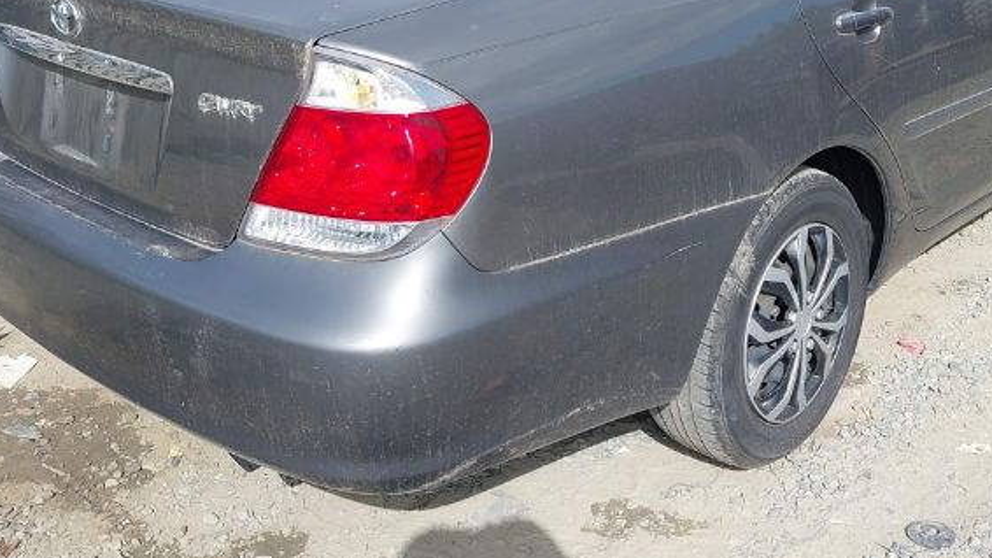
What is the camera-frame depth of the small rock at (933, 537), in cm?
272.5
